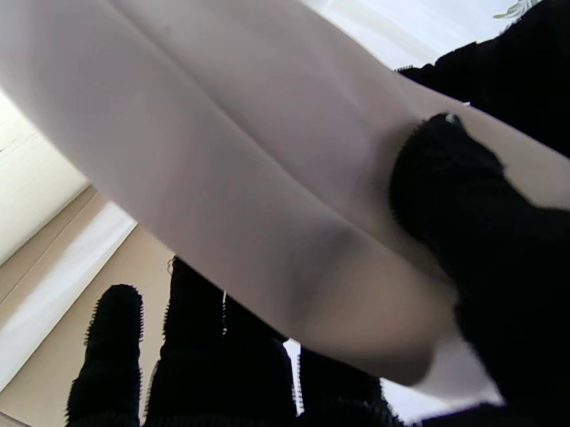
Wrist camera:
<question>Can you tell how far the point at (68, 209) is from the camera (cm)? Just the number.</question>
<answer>38.2</answer>
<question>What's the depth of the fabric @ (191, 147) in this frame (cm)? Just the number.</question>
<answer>8.2</answer>
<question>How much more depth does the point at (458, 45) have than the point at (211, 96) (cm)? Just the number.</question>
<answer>51.9</answer>
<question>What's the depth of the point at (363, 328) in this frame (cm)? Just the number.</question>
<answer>8.0</answer>
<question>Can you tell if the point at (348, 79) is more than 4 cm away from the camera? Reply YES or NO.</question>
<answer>YES</answer>
